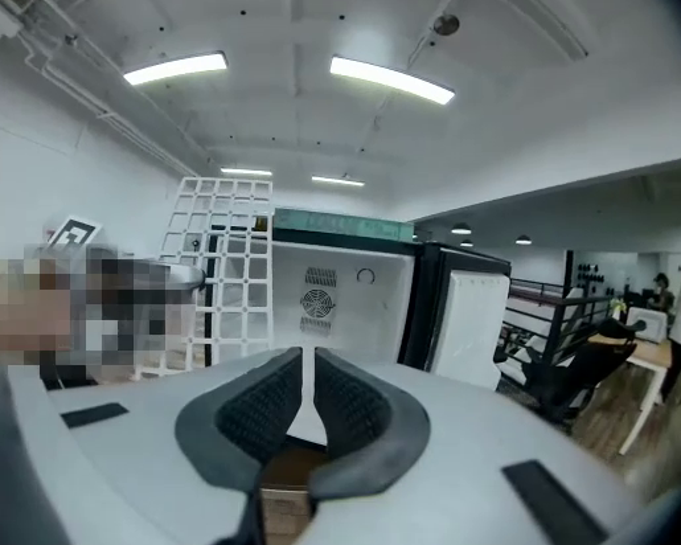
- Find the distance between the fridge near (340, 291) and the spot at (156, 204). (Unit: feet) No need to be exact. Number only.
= 15
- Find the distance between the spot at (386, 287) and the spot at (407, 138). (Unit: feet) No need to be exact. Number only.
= 14
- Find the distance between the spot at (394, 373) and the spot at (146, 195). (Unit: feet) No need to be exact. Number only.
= 16
